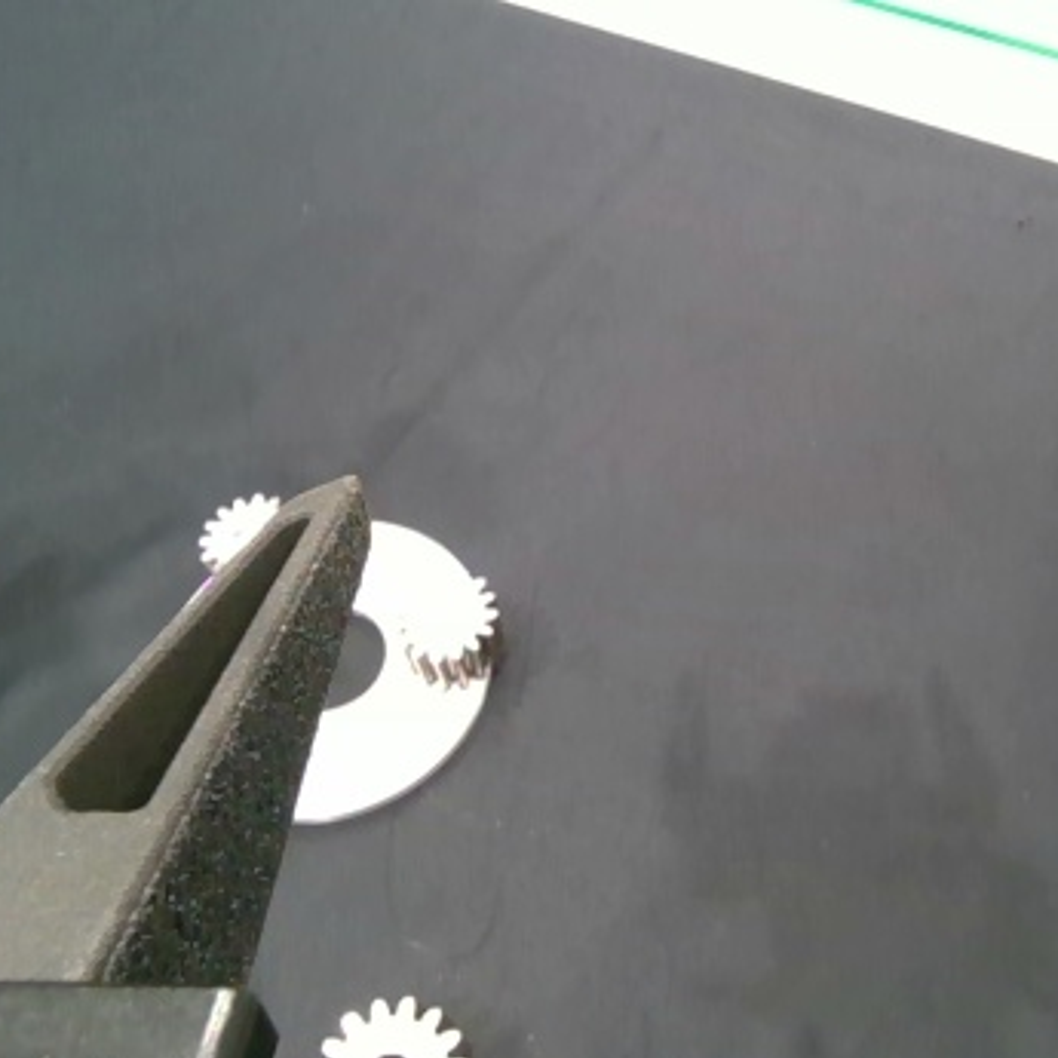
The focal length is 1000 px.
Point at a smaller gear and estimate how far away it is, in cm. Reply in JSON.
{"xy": [449, 633], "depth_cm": 40.6}
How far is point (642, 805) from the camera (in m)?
0.401
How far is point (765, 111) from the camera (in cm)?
66.2
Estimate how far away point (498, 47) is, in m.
0.697
